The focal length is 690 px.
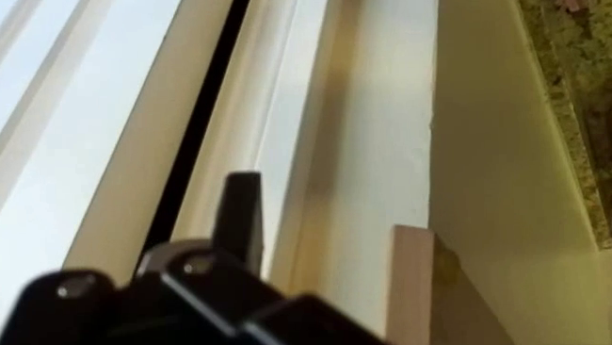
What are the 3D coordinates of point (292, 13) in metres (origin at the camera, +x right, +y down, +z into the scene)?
(-0.007, -0.087, 0.375)

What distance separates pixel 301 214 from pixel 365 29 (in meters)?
0.116

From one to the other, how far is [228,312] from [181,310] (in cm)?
1.2

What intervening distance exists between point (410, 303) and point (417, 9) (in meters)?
0.193

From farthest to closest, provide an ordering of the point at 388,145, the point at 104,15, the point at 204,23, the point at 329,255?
1. the point at 104,15
2. the point at 204,23
3. the point at 388,145
4. the point at 329,255

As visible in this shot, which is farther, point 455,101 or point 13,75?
point 13,75

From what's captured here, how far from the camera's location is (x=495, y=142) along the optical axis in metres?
0.410

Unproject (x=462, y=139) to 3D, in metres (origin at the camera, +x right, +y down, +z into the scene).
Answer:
(0.076, -0.016, 0.331)

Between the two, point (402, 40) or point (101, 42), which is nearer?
point (402, 40)

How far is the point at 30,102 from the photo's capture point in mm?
407

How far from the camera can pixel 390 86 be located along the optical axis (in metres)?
0.316

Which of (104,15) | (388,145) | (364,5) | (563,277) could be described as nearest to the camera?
(388,145)

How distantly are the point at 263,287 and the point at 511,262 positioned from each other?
297 mm

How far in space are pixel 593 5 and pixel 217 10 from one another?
1.599 feet

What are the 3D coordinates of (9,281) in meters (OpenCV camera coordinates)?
(-0.122, 0.045, 0.290)

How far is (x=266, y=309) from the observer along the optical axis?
0.322 ft

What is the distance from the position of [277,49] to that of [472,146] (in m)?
0.113

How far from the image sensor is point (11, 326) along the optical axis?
100 mm

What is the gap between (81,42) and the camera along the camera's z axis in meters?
0.424

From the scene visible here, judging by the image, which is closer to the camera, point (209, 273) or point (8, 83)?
point (209, 273)

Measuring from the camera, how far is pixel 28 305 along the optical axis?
4.12 inches

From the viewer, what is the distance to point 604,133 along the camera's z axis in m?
0.845

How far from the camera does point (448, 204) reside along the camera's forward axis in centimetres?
28.8
